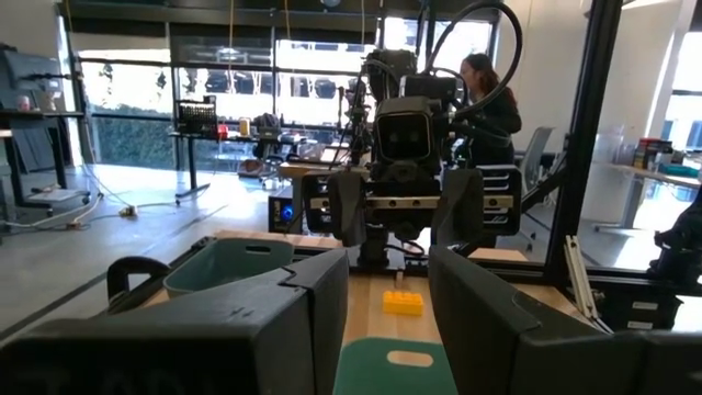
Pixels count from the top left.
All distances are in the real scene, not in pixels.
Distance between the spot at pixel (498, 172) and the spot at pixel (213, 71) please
Approximately 446.7cm.

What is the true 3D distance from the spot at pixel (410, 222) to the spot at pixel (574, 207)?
Around 49.6cm, point to point.

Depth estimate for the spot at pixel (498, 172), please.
The depth is 29.3cm.

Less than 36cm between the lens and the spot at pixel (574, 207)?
Nope.

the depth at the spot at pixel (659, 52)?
It's about 342.2cm away.

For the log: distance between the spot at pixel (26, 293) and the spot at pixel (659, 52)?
Around 535.0cm.

